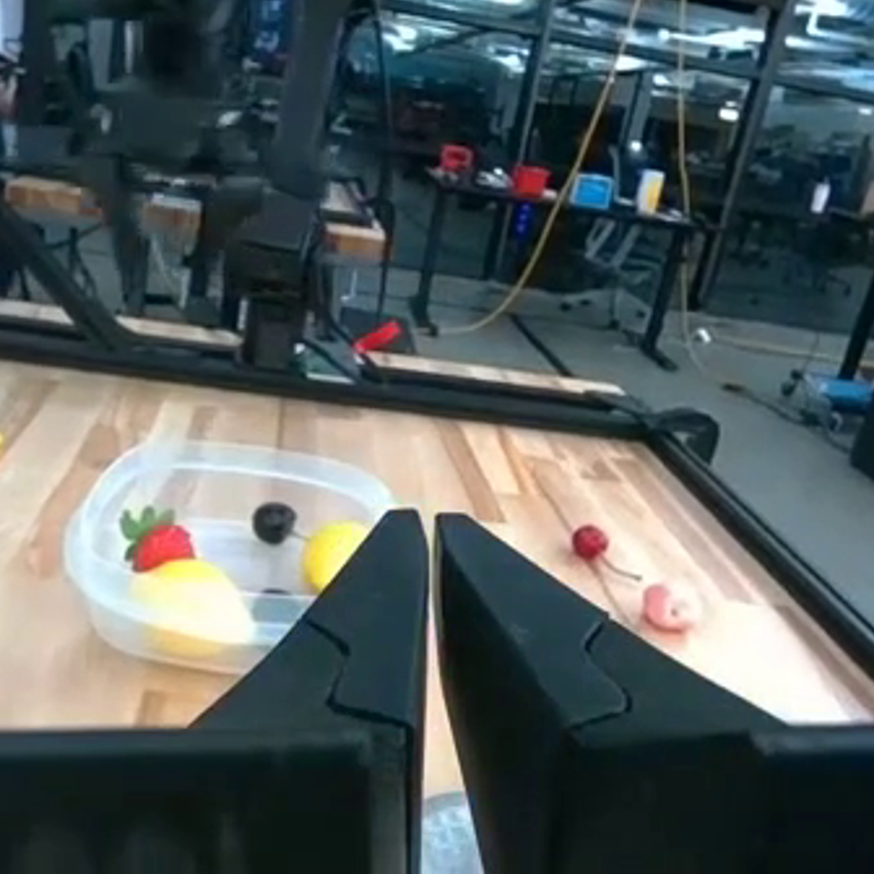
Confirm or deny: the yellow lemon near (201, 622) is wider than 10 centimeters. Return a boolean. False
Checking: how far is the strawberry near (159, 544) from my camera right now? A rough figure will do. The camera sees the strawberry near (159, 544) at a depth of 43 centimeters.
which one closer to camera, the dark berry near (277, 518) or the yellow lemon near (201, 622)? Between the dark berry near (277, 518) and the yellow lemon near (201, 622), the lens is nearest to the yellow lemon.
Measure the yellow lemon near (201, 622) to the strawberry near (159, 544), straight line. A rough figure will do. The 3D distance between the yellow lemon near (201, 622) and the strawberry near (159, 544) comes to 6 centimeters.
